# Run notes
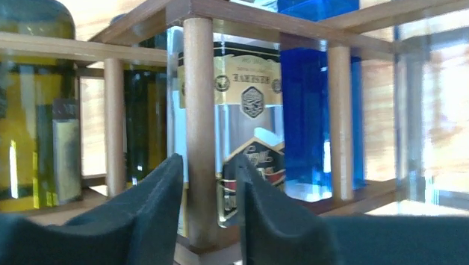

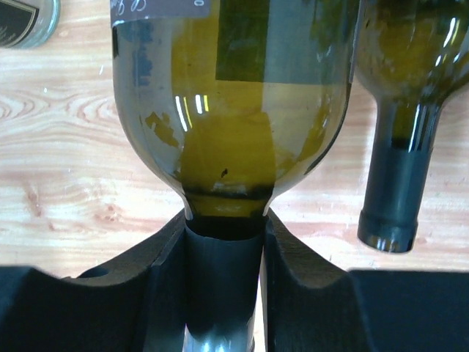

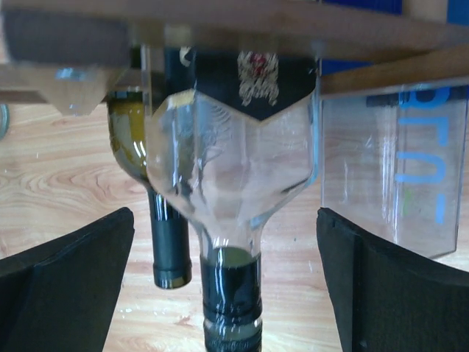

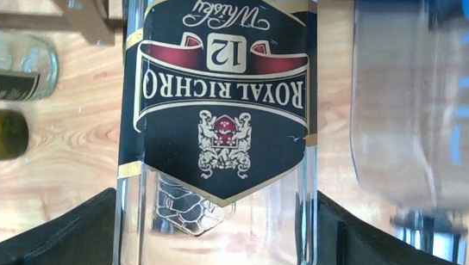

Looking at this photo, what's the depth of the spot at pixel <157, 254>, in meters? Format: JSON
{"estimate_m": 0.103}
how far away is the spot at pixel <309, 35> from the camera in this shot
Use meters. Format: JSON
{"estimate_m": 0.118}
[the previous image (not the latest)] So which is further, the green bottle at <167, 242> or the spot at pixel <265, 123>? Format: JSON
{"estimate": "green bottle at <167, 242>"}
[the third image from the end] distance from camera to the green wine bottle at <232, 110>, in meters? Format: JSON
{"estimate_m": 0.087}
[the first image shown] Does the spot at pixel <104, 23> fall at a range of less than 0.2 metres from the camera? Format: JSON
{"estimate": false}
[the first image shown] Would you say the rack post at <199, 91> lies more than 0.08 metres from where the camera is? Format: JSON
{"estimate": true}
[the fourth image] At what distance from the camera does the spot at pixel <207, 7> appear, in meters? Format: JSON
{"estimate_m": 0.110}
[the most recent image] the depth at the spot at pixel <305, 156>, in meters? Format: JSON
{"estimate_m": 0.114}
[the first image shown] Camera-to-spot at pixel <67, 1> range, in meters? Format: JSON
{"estimate_m": 0.382}
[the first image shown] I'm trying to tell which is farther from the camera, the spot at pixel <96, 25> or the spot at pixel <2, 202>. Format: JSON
{"estimate": "spot at pixel <96, 25>"}
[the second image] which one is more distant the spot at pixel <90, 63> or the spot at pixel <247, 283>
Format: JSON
{"estimate": "spot at pixel <90, 63>"}
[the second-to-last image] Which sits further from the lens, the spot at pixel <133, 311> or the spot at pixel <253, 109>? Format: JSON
{"estimate": "spot at pixel <133, 311>"}
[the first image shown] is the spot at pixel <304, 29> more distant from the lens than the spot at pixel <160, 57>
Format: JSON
{"estimate": false}
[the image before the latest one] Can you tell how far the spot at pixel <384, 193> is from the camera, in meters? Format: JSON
{"estimate_m": 0.261}
